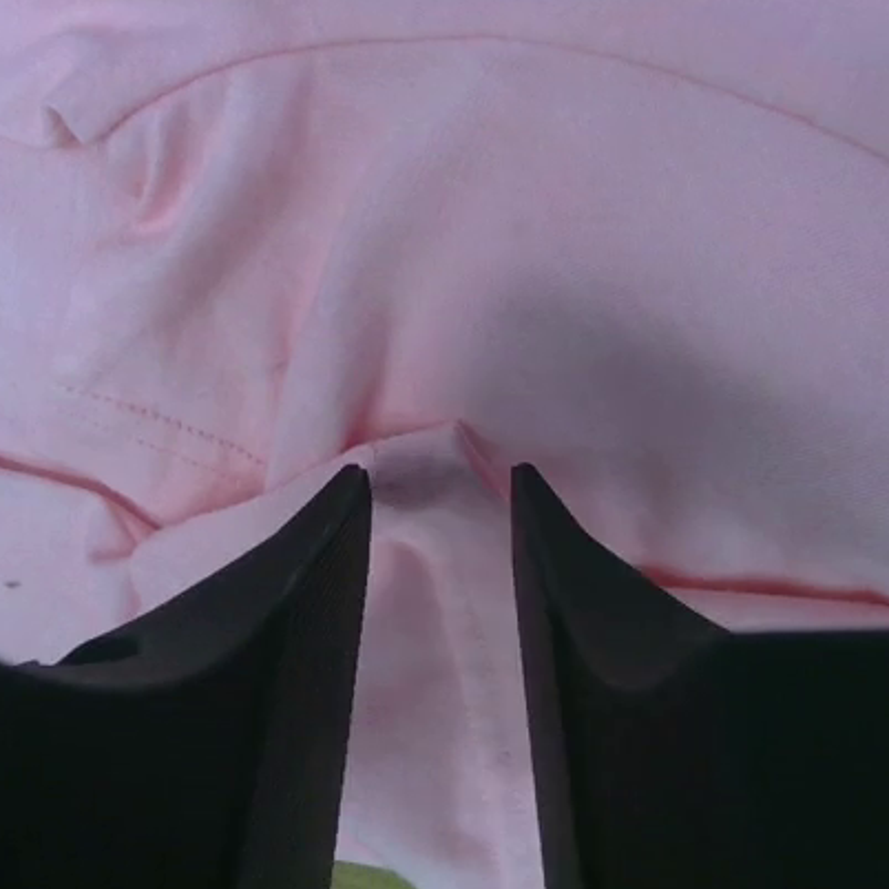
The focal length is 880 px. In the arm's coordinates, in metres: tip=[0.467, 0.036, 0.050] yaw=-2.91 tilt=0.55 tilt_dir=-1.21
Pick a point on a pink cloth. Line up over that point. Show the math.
Pink cloth: at (713, 175)
Spot straight below the gripper: (441, 473)
Error right in the image ≈ 0.039 m
Error up in the image ≈ 0.053 m
Image right, in the arm's axes = (cos(yaw), sin(yaw)) = (cos(-2.91), sin(-2.91)) = (-0.973, -0.230)
Image up, in the arm's axes = (-sin(yaw), cos(yaw)) = (0.230, -0.973)
Move = error right · image right + error up · image up = 0.039 · (-0.973, -0.230) + 0.053 · (0.230, -0.973) = (-0.026, -0.061) m
Target = tip + move = (0.467, 0.036) + (-0.026, -0.061) = (0.441, -0.025) m
Distance to move = √((-0.026)² + (-0.061)²) = 0.066 m
Lined up already (within 0.02 m)? 0.066 ≥ 0.02, so no
